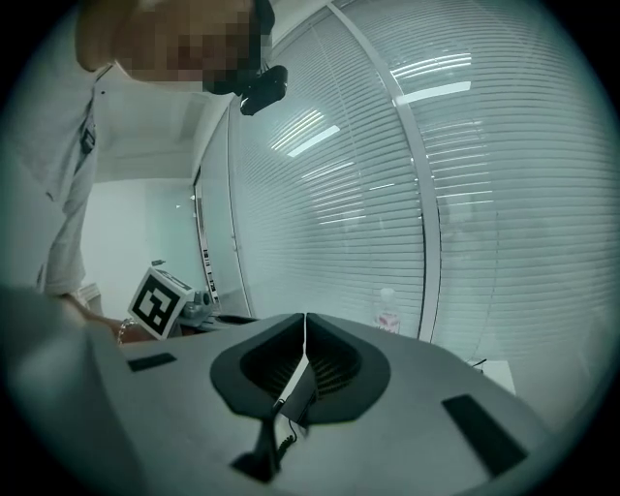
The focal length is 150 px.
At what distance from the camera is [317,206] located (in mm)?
503

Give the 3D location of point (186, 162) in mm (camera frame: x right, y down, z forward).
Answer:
(-2342, -1580, 2030)

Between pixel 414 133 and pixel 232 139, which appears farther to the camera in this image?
pixel 232 139

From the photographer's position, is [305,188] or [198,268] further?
[198,268]

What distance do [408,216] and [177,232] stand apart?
3014 mm

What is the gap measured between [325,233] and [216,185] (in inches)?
47.34

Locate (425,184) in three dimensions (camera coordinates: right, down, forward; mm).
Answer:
(252, -136, 260)

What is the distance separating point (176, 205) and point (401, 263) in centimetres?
311.7

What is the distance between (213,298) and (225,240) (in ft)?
6.636

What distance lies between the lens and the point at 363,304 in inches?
17.33

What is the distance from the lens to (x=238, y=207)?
0.878 m

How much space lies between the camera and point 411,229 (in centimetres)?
32.7

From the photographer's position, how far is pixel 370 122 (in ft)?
1.097

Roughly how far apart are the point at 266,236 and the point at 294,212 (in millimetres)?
232

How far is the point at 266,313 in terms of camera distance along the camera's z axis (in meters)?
0.862

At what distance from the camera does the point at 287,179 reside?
0.575 metres

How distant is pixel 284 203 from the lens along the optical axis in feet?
1.990

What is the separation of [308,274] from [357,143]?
0.491m

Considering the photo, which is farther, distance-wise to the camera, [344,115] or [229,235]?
[229,235]

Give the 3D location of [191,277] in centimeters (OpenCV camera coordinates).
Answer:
(-211.8, 55.7, 214.0)

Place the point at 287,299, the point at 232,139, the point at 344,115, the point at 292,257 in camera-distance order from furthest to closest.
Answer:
the point at 232,139 → the point at 287,299 → the point at 292,257 → the point at 344,115

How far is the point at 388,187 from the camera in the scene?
0.345 metres

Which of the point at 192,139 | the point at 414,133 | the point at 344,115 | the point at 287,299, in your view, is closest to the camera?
the point at 414,133
